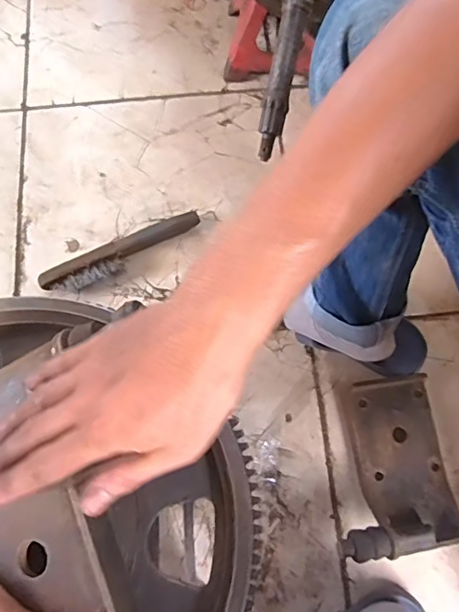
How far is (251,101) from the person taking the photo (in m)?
0.84

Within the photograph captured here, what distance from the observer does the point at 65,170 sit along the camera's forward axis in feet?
2.63

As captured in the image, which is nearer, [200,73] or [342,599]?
[342,599]

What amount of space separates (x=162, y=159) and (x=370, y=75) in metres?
0.60

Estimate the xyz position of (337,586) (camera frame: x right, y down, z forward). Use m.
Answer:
(0.129, 0.334, 0.620)

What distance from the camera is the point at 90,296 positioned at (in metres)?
0.72

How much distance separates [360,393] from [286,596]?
258mm

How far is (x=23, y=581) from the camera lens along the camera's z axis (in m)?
0.32

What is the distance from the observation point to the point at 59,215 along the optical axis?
2.555 ft

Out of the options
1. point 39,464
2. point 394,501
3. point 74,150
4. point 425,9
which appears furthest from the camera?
point 74,150

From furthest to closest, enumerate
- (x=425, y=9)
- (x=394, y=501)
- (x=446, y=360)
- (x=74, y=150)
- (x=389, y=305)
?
1. (x=74, y=150)
2. (x=446, y=360)
3. (x=394, y=501)
4. (x=389, y=305)
5. (x=425, y=9)

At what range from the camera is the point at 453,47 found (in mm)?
237

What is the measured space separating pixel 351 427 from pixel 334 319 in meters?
0.17

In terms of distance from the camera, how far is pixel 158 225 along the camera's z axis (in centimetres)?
74.3

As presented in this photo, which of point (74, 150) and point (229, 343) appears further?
point (74, 150)

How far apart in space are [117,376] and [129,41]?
77.7cm

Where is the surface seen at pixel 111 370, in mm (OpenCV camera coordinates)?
(-62, 34, 275)

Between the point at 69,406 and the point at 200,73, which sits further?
the point at 200,73

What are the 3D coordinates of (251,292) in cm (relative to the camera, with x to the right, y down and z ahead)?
(1.0, -0.6, 25.2)

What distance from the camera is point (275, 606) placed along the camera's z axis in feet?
2.02

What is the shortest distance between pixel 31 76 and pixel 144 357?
772 millimetres

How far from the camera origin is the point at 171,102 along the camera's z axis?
83.5 centimetres

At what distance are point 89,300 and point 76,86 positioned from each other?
0.38 meters
